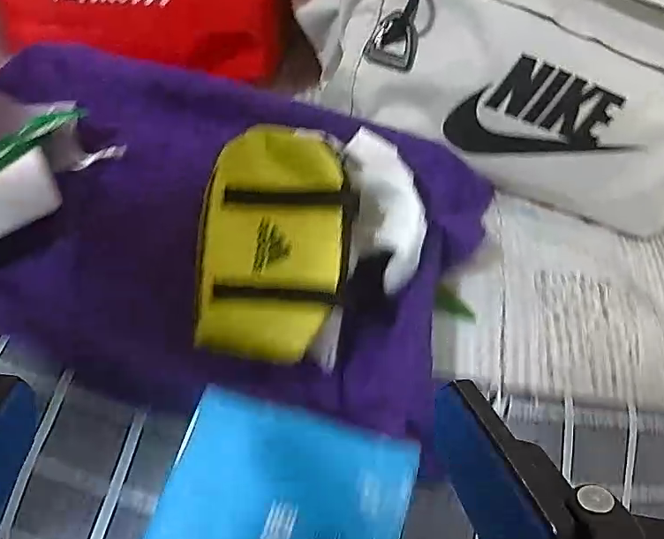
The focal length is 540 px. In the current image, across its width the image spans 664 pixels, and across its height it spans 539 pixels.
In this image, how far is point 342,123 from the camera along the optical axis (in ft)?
1.124

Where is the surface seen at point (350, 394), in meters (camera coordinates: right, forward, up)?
(0.010, 0.253, -0.059)

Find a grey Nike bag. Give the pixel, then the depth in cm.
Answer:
[531, 78], 31.1 cm

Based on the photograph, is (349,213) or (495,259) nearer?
(349,213)

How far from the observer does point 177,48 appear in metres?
0.356

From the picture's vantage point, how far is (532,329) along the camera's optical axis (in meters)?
0.309

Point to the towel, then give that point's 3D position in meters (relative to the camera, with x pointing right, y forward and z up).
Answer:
(133, 253), at (-0.110, 0.289, 0.008)

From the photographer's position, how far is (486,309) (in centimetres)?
31.2

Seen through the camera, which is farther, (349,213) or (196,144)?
(196,144)

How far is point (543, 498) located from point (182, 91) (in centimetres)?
34.4

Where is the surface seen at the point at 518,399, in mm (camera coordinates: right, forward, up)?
(99, 267, -67)

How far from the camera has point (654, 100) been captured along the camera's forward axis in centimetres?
31.1

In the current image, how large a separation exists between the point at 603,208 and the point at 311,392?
0.827 feet

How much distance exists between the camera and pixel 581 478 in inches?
9.64

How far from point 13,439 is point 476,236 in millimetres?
259

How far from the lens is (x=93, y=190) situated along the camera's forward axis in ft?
1.019

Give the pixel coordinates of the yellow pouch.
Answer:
[266, 243]

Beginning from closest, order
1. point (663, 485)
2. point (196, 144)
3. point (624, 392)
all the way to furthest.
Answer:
point (663, 485)
point (624, 392)
point (196, 144)

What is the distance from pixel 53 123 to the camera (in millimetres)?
307

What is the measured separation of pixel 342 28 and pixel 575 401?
274mm
